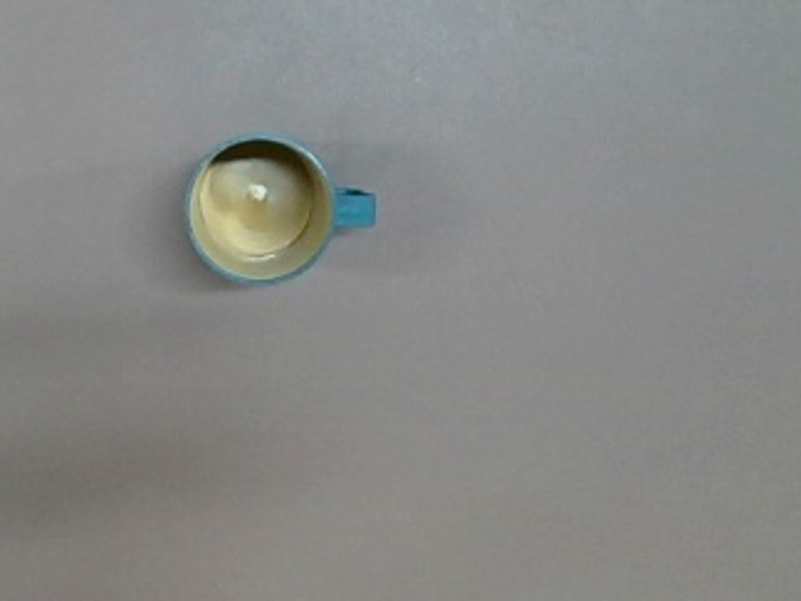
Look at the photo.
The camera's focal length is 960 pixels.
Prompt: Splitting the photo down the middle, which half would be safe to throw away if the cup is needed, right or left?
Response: right

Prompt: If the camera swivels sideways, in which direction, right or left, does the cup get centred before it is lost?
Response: left

